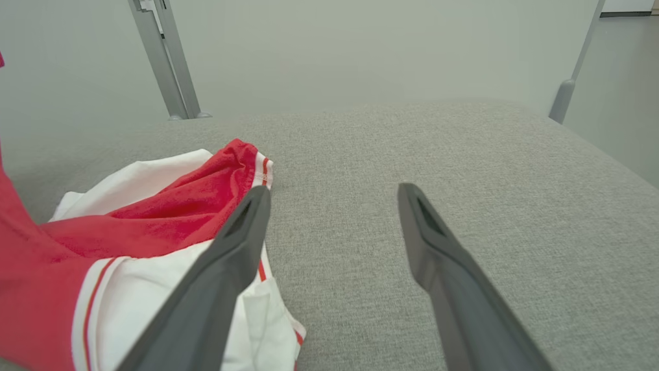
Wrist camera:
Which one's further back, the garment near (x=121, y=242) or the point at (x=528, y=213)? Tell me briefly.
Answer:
I think the point at (x=528, y=213).
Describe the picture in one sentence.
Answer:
Two dark gripper fingers reach over a grey textured surface, with a crumpled red and white piece of fabric on the left and pale panels behind.
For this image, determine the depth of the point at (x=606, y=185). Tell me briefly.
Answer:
About 27.8 cm from the camera.
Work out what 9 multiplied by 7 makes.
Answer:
9 multiplied by 7 makes 63.
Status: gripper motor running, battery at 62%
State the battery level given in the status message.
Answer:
It's 62%.
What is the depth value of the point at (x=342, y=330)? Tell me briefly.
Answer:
Its depth is about 18.3 cm.
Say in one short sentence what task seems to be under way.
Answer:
The robot seems to be handling a piece of clothing or fabric, perhaps to fold it.
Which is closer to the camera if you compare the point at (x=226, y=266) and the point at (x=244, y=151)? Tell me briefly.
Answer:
Closer: the point at (x=226, y=266)
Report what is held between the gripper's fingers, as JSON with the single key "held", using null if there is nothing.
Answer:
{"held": null}
